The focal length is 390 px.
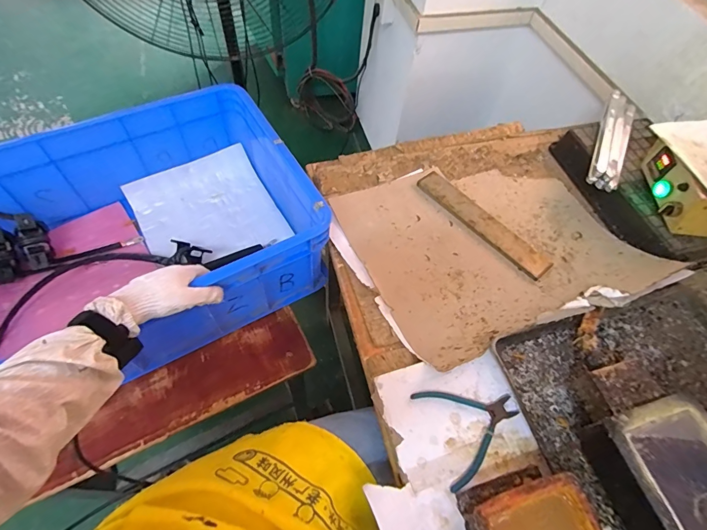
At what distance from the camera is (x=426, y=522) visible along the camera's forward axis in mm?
480

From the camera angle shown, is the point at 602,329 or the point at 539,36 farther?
the point at 539,36

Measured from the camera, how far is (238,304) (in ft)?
2.248

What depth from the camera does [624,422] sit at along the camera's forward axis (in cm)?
47.9

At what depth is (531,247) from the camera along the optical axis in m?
0.740

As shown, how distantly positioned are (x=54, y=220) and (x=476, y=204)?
2.873ft

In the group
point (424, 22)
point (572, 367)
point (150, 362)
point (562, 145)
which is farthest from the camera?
point (424, 22)

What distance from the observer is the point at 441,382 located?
574mm

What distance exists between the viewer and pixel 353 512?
1.686 ft

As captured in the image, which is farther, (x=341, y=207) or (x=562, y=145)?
(x=562, y=145)

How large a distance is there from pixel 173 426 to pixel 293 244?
35.7 cm

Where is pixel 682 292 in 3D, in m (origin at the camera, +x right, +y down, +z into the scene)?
(0.581, 0.048, 0.683)

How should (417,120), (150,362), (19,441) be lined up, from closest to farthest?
(19,441)
(150,362)
(417,120)

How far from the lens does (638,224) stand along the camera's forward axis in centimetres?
74.1

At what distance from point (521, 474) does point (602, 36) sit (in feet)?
3.684

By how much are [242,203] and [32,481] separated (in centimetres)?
63.6

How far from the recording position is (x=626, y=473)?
47.3 cm

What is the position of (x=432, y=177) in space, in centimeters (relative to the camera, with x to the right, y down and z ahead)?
(16.9, -18.6, 82.6)

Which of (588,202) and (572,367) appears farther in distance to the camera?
(588,202)

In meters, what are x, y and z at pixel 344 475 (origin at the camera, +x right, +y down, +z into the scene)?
(-0.012, 0.283, 0.518)

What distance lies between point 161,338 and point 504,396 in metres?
0.552

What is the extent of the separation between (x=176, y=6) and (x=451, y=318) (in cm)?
113.4

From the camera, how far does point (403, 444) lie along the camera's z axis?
525mm
